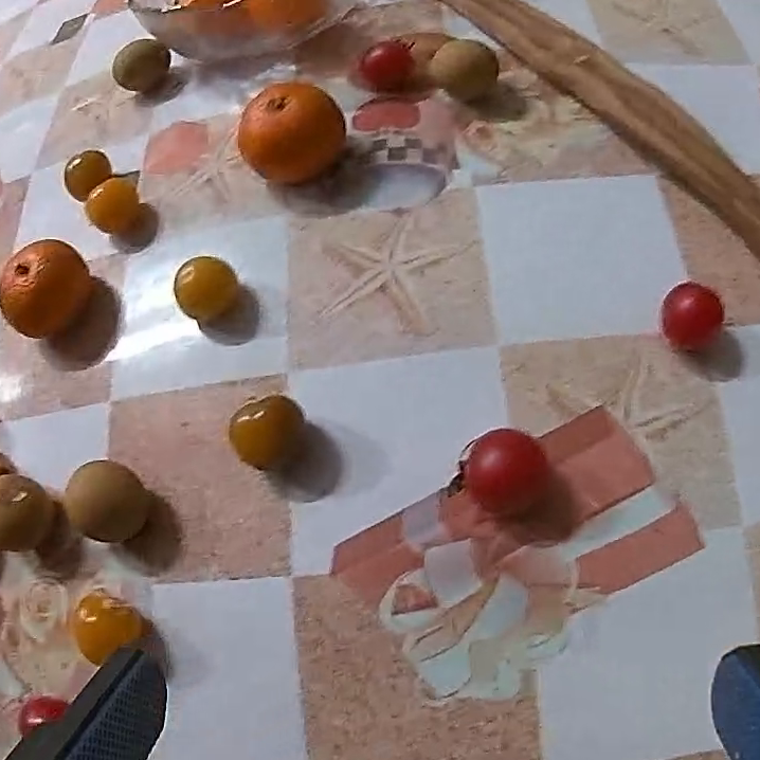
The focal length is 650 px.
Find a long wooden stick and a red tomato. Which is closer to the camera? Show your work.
Long wooden stick: at (718, 160), depth ≈ 19.6 cm
Red tomato: at (506, 469), depth ≈ 16.7 cm
Compare the depths: 16.7 < 19.6
Closer: red tomato
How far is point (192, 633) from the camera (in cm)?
18.2
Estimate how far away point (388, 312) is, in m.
0.203
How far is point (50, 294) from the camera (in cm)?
19.3
